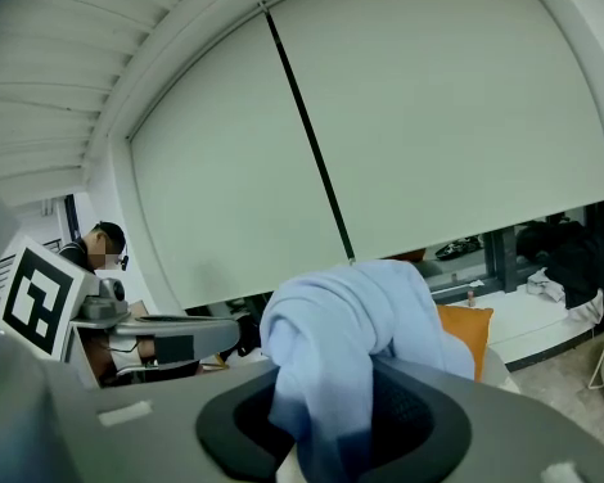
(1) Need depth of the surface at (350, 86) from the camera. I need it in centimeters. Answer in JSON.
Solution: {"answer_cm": 77.8}
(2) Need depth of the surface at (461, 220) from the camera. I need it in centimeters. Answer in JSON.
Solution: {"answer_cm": 68.3}
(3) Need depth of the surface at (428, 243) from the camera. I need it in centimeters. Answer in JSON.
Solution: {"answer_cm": 76.7}
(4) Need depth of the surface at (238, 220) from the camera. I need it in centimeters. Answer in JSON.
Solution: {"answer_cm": 119.4}
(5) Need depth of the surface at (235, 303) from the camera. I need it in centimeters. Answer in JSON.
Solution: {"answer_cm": 237.9}
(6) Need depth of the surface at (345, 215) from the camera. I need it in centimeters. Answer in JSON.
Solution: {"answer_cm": 91.4}
